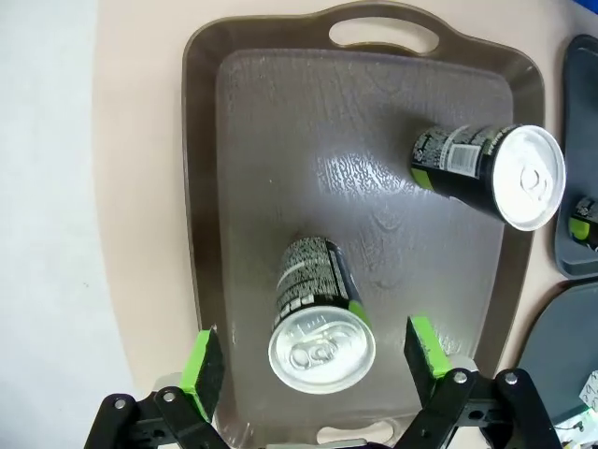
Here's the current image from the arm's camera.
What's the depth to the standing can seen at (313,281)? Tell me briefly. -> I'd estimate 177 millimetres.
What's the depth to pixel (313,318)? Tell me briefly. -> I'd say 152 millimetres.
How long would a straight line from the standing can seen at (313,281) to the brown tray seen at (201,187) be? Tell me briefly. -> Best guess: 115 millimetres.
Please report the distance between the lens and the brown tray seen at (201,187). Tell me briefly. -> That's 238 millimetres.
